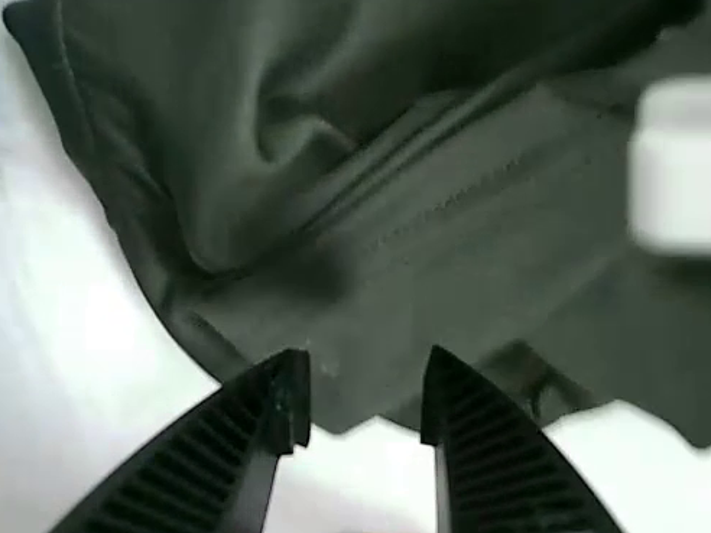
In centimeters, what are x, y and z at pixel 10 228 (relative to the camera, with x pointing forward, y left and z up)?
(16.7, 8.9, 1.0)

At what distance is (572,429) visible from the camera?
0.197 metres

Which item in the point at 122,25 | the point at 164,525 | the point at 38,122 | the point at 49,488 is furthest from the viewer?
the point at 49,488

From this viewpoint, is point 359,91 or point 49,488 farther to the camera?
point 49,488

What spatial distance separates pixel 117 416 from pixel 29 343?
1.30 inches

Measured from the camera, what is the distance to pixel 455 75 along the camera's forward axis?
0.147 meters

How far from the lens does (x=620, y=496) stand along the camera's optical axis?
0.209 metres

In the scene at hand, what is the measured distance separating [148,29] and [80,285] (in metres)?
0.075

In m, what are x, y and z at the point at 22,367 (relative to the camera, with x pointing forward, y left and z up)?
(0.184, 0.095, -0.029)

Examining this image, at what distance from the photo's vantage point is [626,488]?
0.681 ft

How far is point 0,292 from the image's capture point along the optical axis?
0.572ft

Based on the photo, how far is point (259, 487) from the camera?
0.107 m

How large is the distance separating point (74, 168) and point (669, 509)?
205mm

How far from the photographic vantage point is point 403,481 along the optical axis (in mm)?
204

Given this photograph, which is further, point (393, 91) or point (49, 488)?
point (49, 488)

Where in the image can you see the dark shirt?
(455, 223)

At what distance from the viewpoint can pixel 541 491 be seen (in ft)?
0.294

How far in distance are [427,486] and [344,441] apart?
3.1cm
